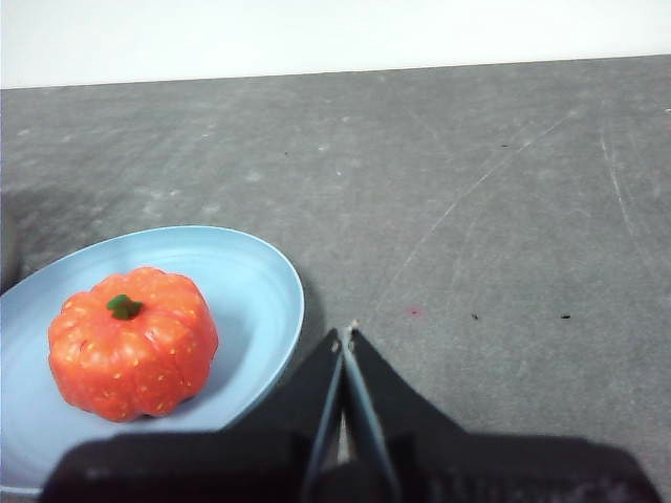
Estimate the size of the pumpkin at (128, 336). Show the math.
True span ~ 7.9 cm
Endpoints: (105, 278), (159, 415)
Apparent span = sqrt((159 - 105)**2 + (415 - 278)**2) = 147 px
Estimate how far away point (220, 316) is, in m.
0.307
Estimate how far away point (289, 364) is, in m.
0.273
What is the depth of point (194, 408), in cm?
25.3
